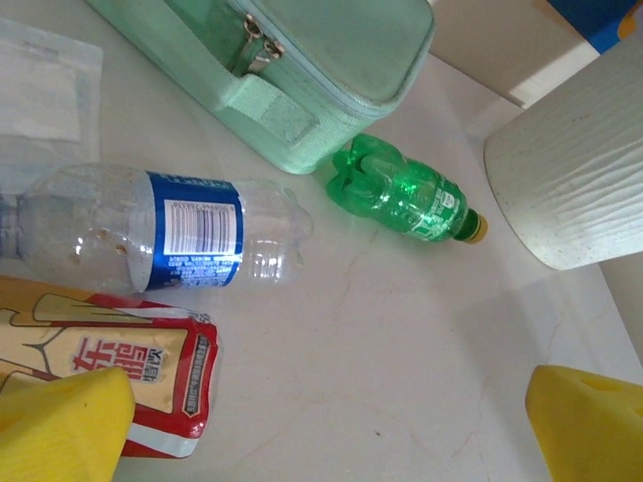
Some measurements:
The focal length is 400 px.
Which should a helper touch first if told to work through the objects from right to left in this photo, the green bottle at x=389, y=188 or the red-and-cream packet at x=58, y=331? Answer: the green bottle
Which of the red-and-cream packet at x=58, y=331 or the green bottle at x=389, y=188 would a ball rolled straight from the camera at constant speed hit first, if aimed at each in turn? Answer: the red-and-cream packet
